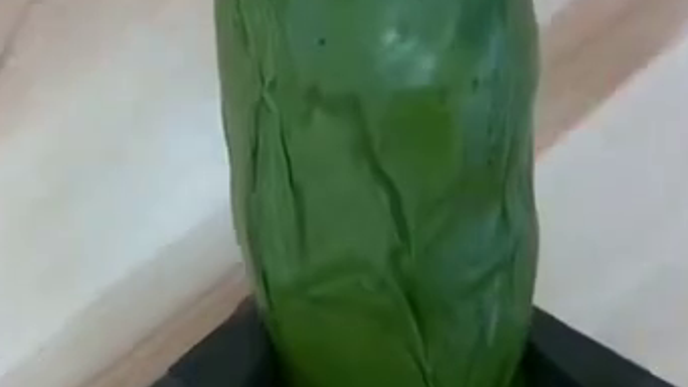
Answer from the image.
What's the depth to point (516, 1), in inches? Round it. That's 3 in.
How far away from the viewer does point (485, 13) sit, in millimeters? Maybe 76 mm.
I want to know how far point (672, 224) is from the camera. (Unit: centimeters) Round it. Roughly 19 cm.
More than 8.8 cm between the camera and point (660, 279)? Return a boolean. true
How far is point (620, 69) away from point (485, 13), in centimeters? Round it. About 13 cm apart.
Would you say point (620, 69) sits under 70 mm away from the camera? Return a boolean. false
